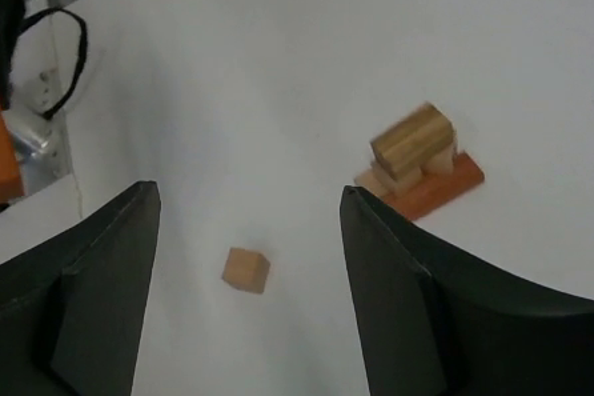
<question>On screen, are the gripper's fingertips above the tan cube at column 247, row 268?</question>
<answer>Yes.</answer>
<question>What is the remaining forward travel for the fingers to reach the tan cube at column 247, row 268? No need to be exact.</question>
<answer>Moving straight along its axis, the tool tip reaches the level of the tan cube at column 247, row 268 after 12 centimeters.</answer>
